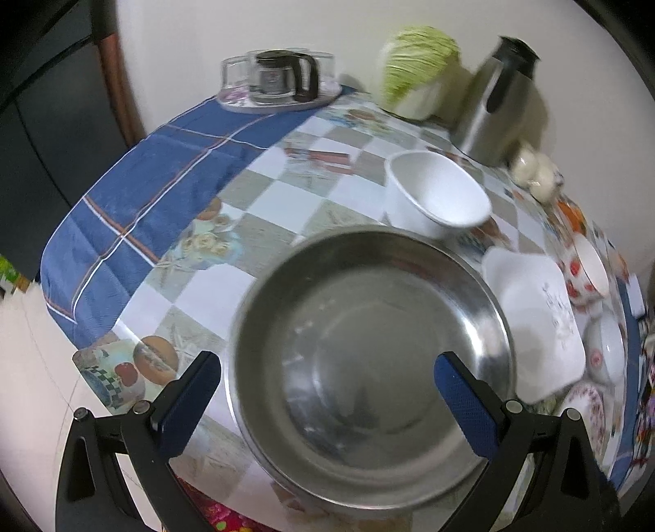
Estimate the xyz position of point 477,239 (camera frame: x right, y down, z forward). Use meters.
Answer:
(0.191, -0.052, 0.272)

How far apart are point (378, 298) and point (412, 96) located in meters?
0.39

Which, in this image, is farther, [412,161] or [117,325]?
[412,161]

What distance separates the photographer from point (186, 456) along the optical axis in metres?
0.14

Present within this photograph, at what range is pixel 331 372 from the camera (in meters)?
0.19

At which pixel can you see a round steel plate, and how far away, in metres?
[368,359], 0.194 metres

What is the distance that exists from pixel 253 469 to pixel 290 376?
0.08 metres

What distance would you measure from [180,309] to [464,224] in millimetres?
266

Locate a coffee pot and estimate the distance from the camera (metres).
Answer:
[286, 77], 0.347 metres

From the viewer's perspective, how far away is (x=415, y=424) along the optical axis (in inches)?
6.70

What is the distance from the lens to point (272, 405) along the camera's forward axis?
0.541 feet

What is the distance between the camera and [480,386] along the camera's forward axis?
0.244 feet

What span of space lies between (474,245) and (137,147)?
1.867ft

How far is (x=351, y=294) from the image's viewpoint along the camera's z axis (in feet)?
0.72

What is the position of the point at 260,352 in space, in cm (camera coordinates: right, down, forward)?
(-4.9, 5.3, 17.6)

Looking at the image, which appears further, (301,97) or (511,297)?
(301,97)

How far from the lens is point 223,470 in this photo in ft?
0.45

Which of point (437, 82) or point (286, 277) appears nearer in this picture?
point (286, 277)

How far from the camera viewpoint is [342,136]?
34.5cm
